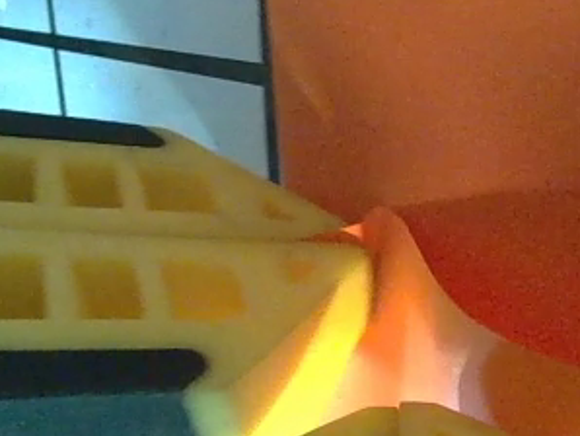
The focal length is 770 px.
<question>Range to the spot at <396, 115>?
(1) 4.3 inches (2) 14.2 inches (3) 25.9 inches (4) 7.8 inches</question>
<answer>(1) 4.3 inches</answer>
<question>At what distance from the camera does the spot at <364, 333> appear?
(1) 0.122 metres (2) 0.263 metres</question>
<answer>(1) 0.122 metres</answer>
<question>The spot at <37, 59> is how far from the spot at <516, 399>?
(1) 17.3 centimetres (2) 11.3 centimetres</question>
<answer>(1) 17.3 centimetres</answer>
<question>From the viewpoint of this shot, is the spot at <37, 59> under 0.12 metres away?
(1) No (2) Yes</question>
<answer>(1) No</answer>
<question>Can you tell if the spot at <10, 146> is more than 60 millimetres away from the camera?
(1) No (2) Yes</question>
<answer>(2) Yes</answer>
